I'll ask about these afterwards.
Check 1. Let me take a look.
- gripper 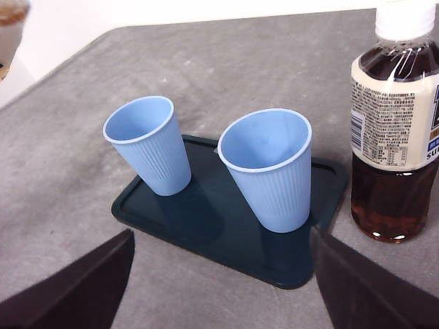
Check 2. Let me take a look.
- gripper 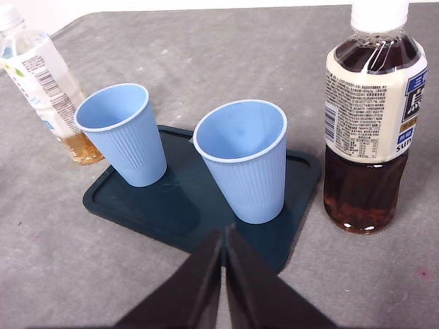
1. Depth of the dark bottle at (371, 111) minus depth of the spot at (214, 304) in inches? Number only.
4.2
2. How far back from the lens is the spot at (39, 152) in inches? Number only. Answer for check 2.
20.2
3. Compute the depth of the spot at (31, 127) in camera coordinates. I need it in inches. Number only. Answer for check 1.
26.1
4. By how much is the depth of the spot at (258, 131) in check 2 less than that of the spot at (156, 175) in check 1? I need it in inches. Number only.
2.4
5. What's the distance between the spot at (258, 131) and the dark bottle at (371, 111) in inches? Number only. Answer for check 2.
5.0
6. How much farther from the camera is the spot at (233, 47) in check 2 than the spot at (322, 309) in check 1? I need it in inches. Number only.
13.1
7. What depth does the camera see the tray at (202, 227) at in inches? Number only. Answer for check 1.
14.4
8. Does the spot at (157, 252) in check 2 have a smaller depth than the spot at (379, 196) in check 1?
No
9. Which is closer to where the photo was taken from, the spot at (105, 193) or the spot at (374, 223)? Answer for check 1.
spot at (374, 223)
